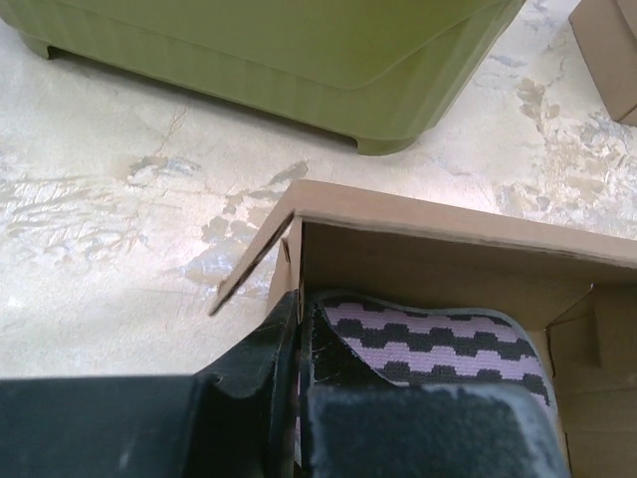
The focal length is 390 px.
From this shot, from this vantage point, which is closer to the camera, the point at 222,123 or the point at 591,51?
the point at 222,123

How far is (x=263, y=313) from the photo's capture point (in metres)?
0.222

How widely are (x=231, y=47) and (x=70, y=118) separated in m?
0.128

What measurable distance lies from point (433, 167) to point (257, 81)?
0.146 meters

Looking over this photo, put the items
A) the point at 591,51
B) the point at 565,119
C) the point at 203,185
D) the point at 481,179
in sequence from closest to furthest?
the point at 203,185 < the point at 481,179 < the point at 565,119 < the point at 591,51

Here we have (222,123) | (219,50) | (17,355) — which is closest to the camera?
(17,355)

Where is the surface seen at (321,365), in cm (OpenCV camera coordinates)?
(-0.1, 2.7, 8.3)

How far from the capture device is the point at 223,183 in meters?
0.259

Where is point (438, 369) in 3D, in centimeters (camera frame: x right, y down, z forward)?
(5.7, 6.4, 19.4)

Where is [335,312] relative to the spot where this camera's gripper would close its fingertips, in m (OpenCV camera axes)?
(0.014, 0.012, 0.055)

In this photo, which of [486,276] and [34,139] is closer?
[486,276]

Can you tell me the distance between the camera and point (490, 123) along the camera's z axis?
0.339 meters

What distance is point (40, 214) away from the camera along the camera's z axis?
225 millimetres

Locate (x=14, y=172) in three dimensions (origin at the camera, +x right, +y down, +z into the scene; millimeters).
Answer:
(-190, -42, 235)

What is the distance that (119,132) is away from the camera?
263mm

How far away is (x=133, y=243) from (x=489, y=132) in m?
0.292

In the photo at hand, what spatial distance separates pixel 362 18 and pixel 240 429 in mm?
199

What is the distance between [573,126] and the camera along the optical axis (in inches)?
14.19

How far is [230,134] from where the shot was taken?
0.918 ft

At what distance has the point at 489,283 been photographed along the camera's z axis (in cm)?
20.3

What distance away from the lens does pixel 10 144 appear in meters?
0.243

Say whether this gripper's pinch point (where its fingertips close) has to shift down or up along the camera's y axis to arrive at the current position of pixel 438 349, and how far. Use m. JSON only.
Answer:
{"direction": "down", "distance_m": 0.031}

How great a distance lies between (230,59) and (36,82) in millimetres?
150

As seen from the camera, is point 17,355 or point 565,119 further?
point 565,119

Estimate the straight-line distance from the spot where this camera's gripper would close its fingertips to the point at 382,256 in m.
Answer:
0.055

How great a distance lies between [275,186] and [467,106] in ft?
0.652

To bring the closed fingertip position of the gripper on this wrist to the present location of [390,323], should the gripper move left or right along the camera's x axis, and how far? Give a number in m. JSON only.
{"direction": "right", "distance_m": 0.043}
